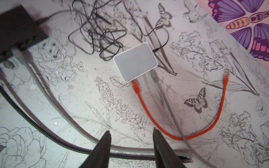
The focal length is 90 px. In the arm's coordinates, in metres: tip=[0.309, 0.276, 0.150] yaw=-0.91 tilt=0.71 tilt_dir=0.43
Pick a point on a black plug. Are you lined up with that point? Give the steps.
Black plug: at (186, 159)
Going straight down, the gripper lands at: (119, 117)
Error right in the picture ≈ 0.165 m
Error up in the picture ≈ -0.096 m
Picture right, in the arm's axes = (cos(yaw), sin(yaw)) = (cos(-0.91), sin(-0.91)) = (0.614, -0.790)
Picture up, in the arm's axes = (-sin(yaw), cos(yaw)) = (0.790, 0.614)
Move = error right × picture right + error up × picture up = 0.165 × (0.614, -0.790) + (-0.096) × (0.790, 0.614) = (0.025, -0.189) m
Target = tip + move = (0.309, 0.276) + (0.025, -0.189) = (0.334, 0.087) m
Distance to move = √(0.025² + (-0.189)²) = 0.191 m
Lined up (within 0.02 m)? 0.191 ≥ 0.02, so no
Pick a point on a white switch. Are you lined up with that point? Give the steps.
White switch: at (135, 61)
Going straight down, the gripper lands at: (119, 117)
Error right in the picture ≈ 0.034 m
Error up in the picture ≈ 0.127 m
Picture right, in the arm's axes = (cos(yaw), sin(yaw)) = (cos(-0.91), sin(-0.91)) = (0.614, -0.790)
Picture up, in the arm's axes = (-sin(yaw), cos(yaw)) = (0.790, 0.614)
Move = error right × picture right + error up × picture up = 0.034 × (0.614, -0.790) + 0.127 × (0.790, 0.614) = (0.121, 0.051) m
Target = tip + move = (0.309, 0.276) + (0.121, 0.051) = (0.430, 0.327) m
Distance to move = √(0.121² + 0.051²) = 0.131 m
Lined up (within 0.02 m)? 0.131 ≥ 0.02, so no
